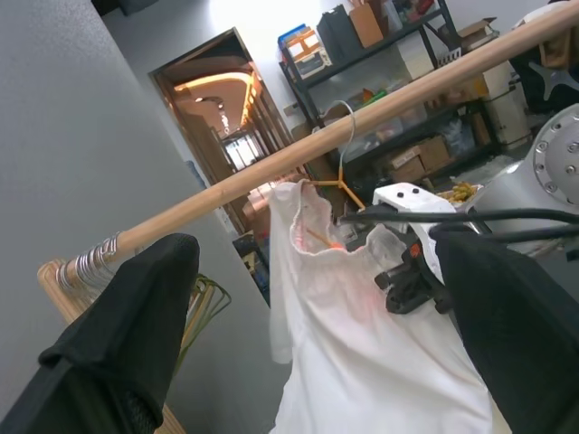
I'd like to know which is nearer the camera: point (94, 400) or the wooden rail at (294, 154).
Going with point (94, 400).
